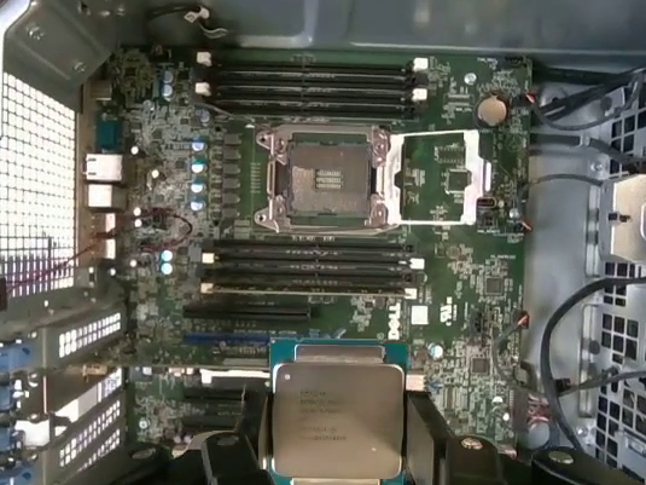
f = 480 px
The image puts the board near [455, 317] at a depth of 0.349 meters.
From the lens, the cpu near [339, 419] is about 0.155 meters away.
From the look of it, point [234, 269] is 0.332 meters from the camera.
